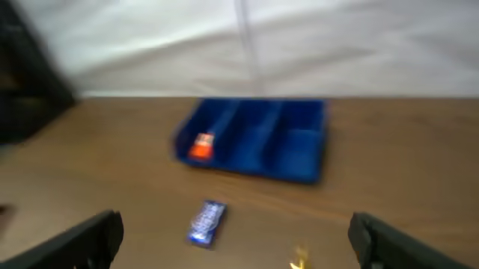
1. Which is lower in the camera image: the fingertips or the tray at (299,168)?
The fingertips.
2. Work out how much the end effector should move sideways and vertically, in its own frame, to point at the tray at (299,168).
11.1 centimeters to the right, 20.0 centimeters down.
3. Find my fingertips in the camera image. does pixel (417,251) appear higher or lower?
Lower.
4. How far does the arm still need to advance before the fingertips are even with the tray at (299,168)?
31.1 centimeters.
